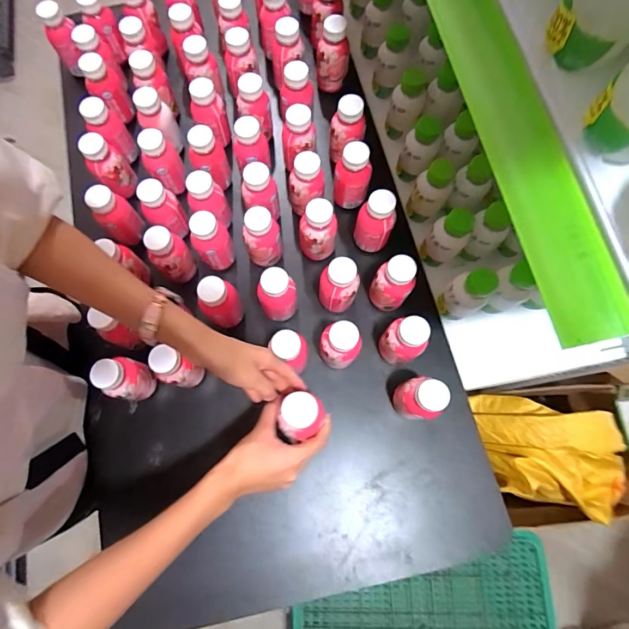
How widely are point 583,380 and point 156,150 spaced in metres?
1.20

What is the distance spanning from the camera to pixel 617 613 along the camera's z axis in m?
1.27

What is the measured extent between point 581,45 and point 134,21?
0.73 metres

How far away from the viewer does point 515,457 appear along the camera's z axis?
3.122ft

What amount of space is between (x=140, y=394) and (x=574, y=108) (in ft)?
2.02

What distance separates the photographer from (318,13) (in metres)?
0.76

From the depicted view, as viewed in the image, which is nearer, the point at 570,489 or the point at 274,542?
the point at 274,542

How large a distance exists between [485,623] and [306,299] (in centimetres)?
89.2

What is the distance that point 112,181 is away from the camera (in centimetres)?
66.7

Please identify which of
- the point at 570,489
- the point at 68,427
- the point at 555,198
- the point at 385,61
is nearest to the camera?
the point at 555,198

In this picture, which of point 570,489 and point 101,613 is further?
point 570,489

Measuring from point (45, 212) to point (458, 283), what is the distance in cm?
54.2

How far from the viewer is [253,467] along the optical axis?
0.46 meters

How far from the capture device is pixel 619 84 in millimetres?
283

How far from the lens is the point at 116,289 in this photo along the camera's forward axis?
15.57 inches

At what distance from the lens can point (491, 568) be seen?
992 mm

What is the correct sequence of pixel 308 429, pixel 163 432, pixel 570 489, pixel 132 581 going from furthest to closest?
1. pixel 570 489
2. pixel 163 432
3. pixel 308 429
4. pixel 132 581

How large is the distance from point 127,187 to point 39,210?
37.0cm

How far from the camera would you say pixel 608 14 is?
294mm

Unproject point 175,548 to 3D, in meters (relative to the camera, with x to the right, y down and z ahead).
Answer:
(-0.143, 0.240, 0.402)

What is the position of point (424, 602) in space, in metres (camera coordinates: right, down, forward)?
(0.258, 0.681, 0.961)

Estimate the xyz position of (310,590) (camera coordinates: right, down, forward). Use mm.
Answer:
(-7, 397, 576)

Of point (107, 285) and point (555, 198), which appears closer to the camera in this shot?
point (555, 198)
